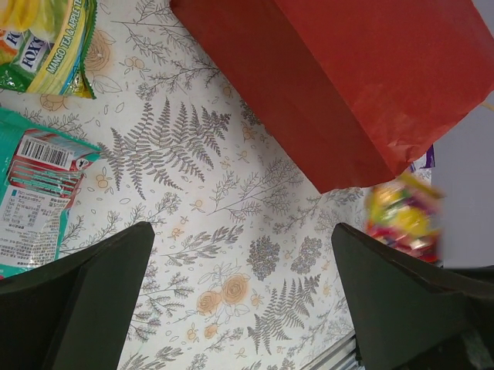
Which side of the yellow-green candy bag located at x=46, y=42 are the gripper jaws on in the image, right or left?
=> right
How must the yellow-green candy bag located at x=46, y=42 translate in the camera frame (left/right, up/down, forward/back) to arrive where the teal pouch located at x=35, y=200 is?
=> 13 mm left / 122 mm down / 5 mm forward
